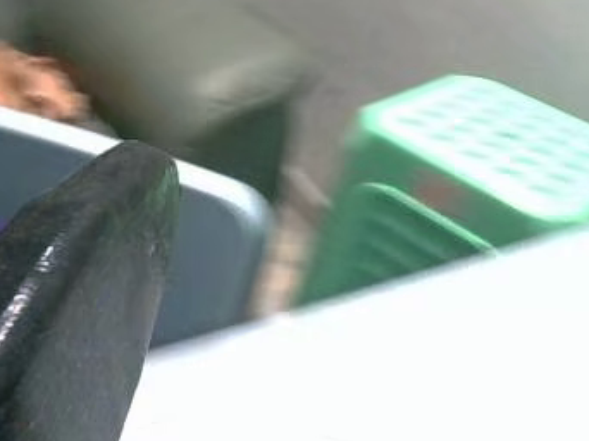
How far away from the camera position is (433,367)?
238mm

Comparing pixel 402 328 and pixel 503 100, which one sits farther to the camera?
pixel 503 100

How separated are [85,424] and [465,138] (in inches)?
28.35

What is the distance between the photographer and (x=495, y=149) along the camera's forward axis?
2.455 ft

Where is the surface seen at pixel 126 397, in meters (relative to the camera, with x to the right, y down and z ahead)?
(-0.020, 0.021, 0.089)

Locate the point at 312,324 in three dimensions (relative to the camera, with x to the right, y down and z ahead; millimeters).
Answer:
(6, 34, 240)

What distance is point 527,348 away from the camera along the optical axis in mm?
258

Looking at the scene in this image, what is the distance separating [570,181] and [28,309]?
72.3cm

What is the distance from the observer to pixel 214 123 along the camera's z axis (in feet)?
2.71

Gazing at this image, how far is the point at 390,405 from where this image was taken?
8.68 inches

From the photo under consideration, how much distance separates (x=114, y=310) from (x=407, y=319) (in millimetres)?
187

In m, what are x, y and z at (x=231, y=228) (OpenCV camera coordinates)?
(-0.044, 0.004, 0.511)

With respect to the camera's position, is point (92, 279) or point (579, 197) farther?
point (579, 197)

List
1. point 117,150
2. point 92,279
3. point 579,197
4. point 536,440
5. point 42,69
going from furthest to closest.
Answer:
point 42,69 > point 579,197 > point 536,440 > point 117,150 > point 92,279

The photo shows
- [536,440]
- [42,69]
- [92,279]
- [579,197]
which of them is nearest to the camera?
[92,279]

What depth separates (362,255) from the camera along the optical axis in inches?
31.81

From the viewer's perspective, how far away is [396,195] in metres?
0.75

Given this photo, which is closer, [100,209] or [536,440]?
[100,209]

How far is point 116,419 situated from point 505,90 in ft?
2.79

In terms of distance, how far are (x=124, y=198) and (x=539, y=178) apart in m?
0.69

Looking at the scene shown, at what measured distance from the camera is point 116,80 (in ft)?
2.94

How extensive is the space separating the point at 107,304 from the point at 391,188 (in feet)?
2.25

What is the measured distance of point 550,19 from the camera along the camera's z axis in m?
0.91
